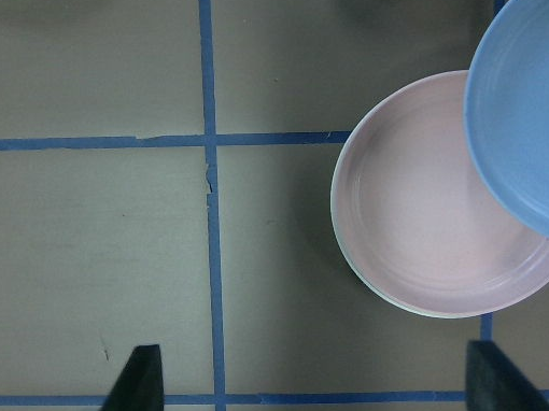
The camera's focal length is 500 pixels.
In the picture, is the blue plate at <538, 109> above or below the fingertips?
Above.
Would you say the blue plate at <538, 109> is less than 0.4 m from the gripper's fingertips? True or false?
True.
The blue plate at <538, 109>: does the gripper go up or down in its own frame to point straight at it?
Up.
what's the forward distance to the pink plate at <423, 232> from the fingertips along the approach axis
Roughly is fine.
0.27 m.
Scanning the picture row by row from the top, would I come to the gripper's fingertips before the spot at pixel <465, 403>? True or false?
True.
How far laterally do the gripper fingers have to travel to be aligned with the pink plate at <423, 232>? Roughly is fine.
0.12 m to the right.
